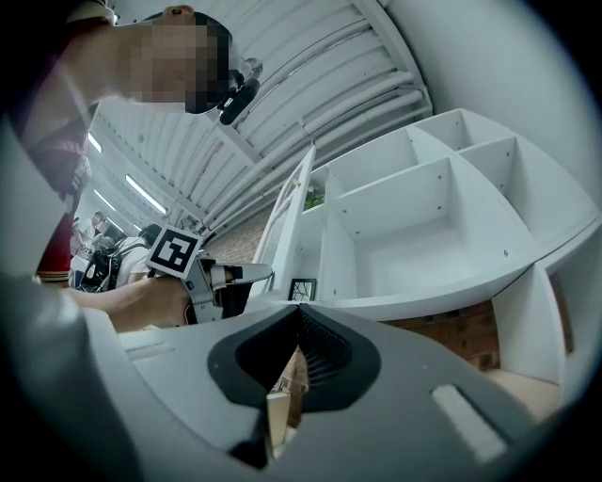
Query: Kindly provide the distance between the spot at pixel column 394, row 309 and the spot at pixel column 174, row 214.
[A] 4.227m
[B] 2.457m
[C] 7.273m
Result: [A] 4.227m
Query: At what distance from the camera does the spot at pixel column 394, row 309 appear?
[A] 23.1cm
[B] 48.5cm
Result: [A] 23.1cm
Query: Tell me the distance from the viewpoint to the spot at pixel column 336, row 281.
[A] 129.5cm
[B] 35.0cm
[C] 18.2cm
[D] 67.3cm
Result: [B] 35.0cm
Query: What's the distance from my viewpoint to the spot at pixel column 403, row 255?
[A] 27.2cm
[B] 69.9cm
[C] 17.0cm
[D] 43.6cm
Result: [D] 43.6cm
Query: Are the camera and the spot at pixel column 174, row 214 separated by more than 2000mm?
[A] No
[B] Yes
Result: [B] Yes
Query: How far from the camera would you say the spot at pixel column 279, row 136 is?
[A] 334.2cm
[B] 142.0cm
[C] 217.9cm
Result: [B] 142.0cm
